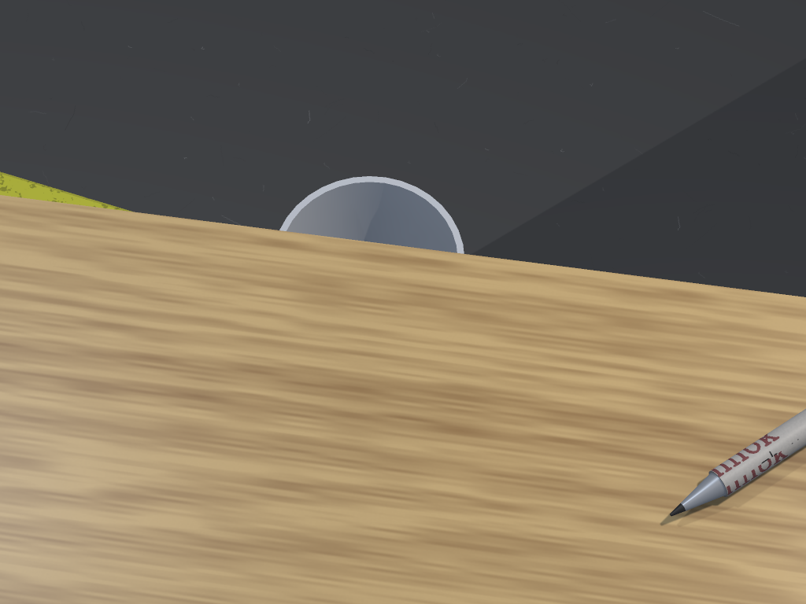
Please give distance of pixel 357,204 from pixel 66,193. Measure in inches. Straight-line distance, pixel 357,204 to pixel 66,193: 7.0 inches.
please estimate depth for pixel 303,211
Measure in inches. Measured from the camera, pixel 303,211 is 35.6 inches away.
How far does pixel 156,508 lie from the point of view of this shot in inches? Pixel 156,508 has a depth from the camera of 26.4 inches.
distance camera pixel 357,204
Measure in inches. From the look of it, pixel 357,204 is 36.2 inches from the camera.
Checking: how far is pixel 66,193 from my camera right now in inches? The distance from the camera to pixel 66,193 is 39.9 inches.
